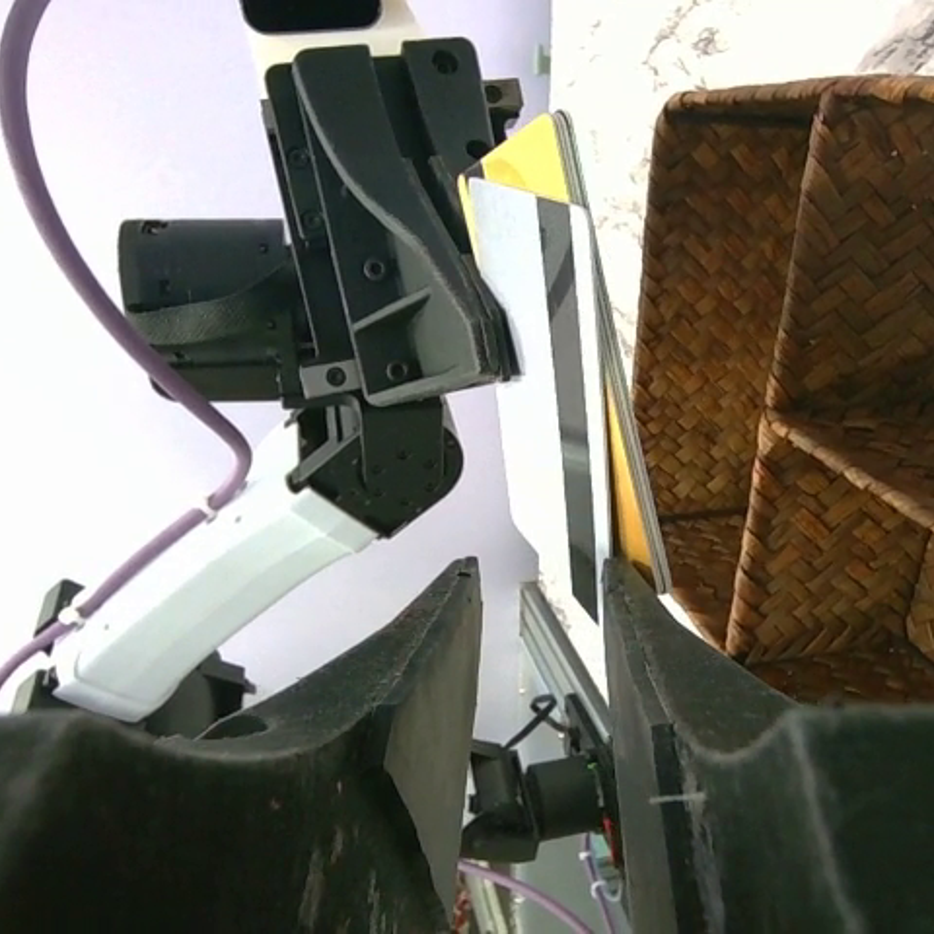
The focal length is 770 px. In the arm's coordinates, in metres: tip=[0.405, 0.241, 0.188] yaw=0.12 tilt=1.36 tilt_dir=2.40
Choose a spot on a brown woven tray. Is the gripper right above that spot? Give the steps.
Brown woven tray: pixel (857, 409)
Where the gripper would land: (579, 569)
Gap right in the image ~ -0.064 m (measured parallel to the ground, though from here the point appears right of the landing spot)
Gap up in the image ~ 0.035 m
Image right, in the arm's axes = (cos(yaw), sin(yaw)) = (cos(0.12), sin(0.12)) = (0.993, 0.120)
Image up, in the arm's axes = (-sin(yaw), cos(yaw)) = (-0.120, 0.993)
Move = gap right * image right + gap up * image up = -0.064 * (0.993, 0.120) + 0.035 * (-0.120, 0.993) = (-0.068, 0.027) m
Goal = tip + move = (0.405, 0.241) + (-0.068, 0.027) = (0.337, 0.268) m
Length of the move = sqrt((-0.068)**2 + 0.027**2) = 0.073 m
Lined up (within 0.02 m)? 0.073 >= 0.02, so no
